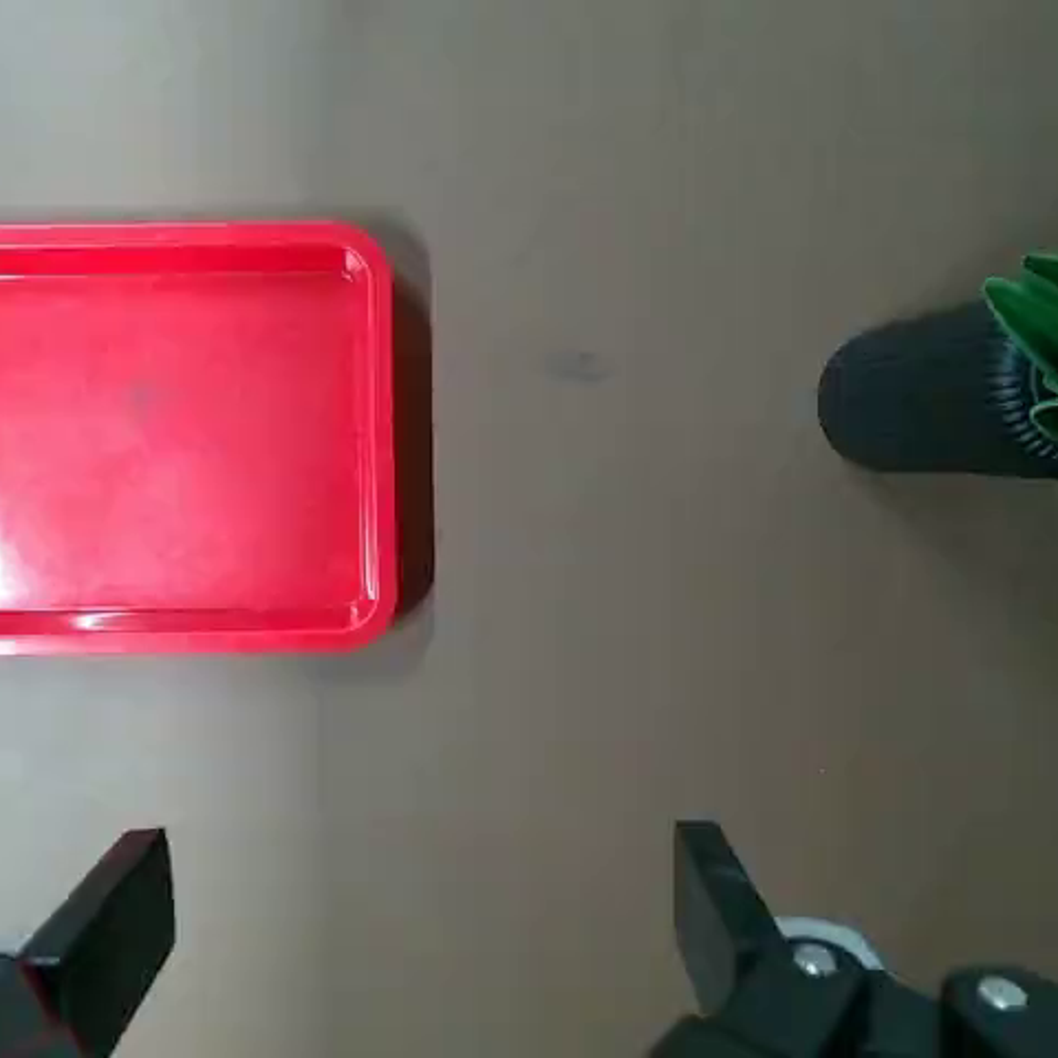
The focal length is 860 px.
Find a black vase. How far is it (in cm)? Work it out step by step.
Location: (922, 395)
Opposite edges: (967, 472), (975, 303)
Size in the image = sqrt((975 - 967)^2 + (472 - 303)^2) = 169 px
True size: about 8.4 cm
Distance = focal length * true size / size in the image = 860 * 8.4 / 169 = 42.7 cm
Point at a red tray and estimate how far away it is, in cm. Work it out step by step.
Location: (124, 424)
Opposite edges: (117, 225), (122, 651)
Size in the image = sqrt((122 - 117)^2 + (651 - 225)^2) = 426 px
True size: about 26.2 cm
Distance = focal length * true size / size in the image = 860 * 26.2 / 426 = 52.9 cm
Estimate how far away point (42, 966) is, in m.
0.10
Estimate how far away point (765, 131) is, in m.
0.55
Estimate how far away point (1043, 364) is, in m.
0.33
